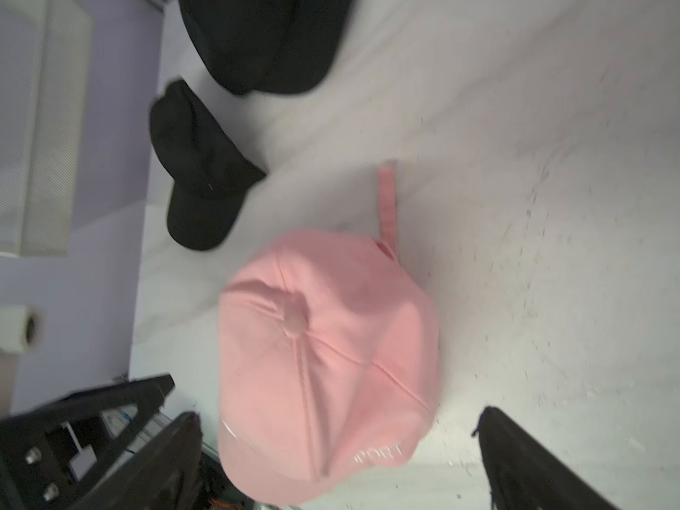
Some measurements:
If only the black cap at x=215, y=176 can move, must it move right to line up with the gripper?
Answer: yes
If the pink cap at x=329, y=322 were picked up and set down at the black cap at x=215, y=176, which way would it have moved across the image: left or right?
Answer: left
Tell me if the pink cap at x=329, y=322 is up or down from the brim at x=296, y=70 in this photo.
Answer: down
From the camera's perspective, does the brim sit right or left of the hand?
Answer: left
In the image, is the pink cap at x=329, y=322 up or down from the black cap at x=215, y=176?
Answer: down
